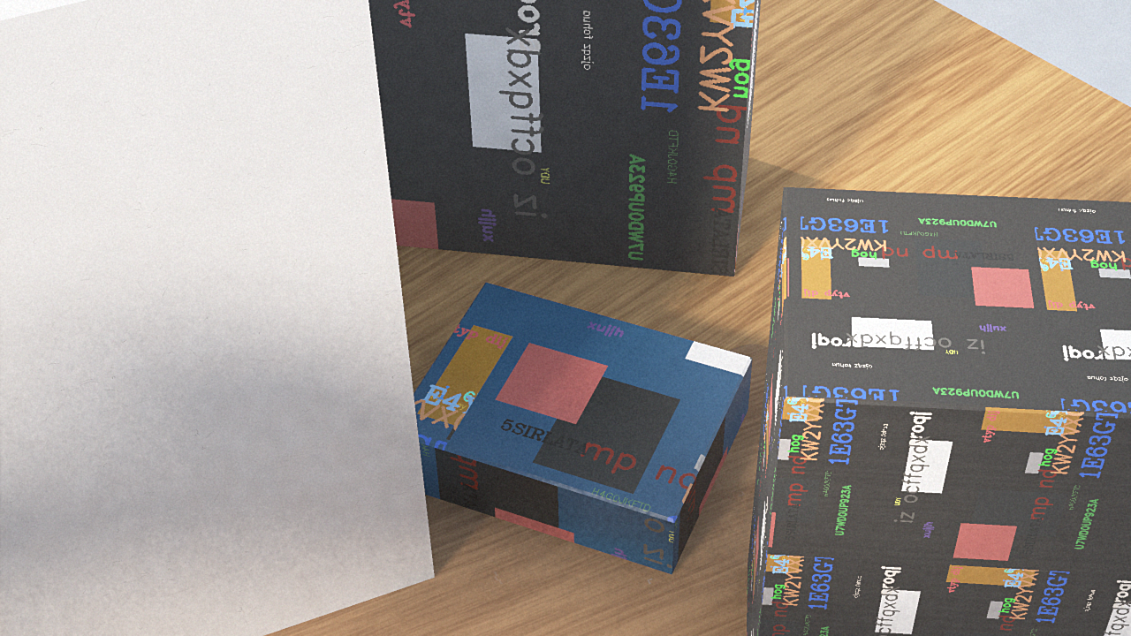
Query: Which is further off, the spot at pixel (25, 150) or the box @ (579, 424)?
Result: The box @ (579, 424)
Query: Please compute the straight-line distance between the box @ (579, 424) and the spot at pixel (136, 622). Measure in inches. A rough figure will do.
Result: ~5in
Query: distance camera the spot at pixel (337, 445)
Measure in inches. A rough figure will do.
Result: ~18in
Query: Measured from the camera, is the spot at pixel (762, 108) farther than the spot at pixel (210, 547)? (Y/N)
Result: Y
